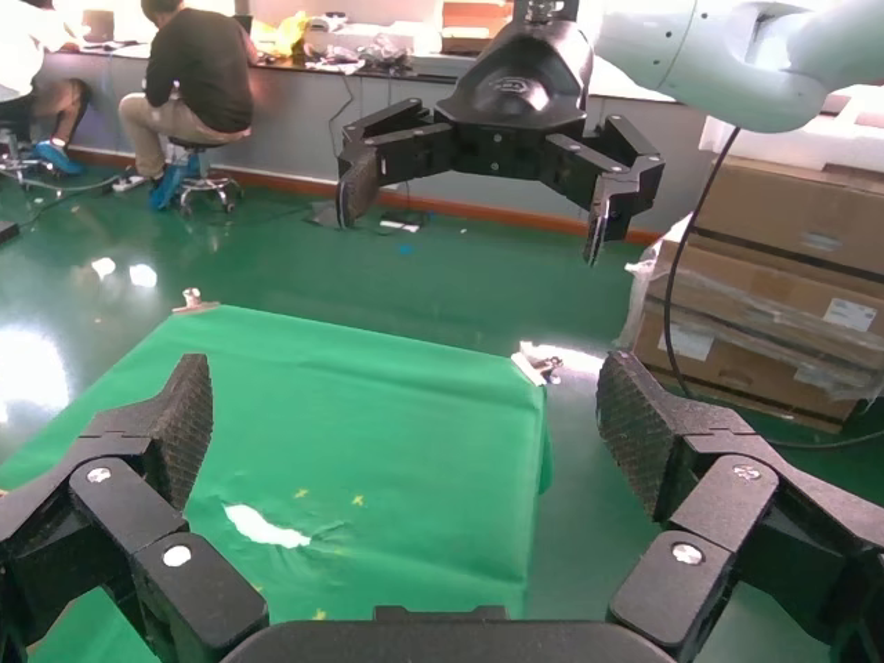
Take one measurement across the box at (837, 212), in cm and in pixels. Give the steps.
Real span ≈ 28.9 cm
Endpoints: (820, 280), (847, 173)
Span in pixels = √((847 − 820)² + (280 − 173)²) = 110 px
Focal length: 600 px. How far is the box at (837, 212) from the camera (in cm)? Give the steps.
Distance = focal length × real span / span in pixels = 600 × 28.9 / 110 = 157.6 cm
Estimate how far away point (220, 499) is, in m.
0.655
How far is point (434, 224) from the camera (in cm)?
342.0
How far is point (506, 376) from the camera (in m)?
0.864
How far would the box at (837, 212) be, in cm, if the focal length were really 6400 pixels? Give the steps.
Distance = focal length × real span / span in pixels = 6400 × 28.9 / 110 = 1681.5 cm
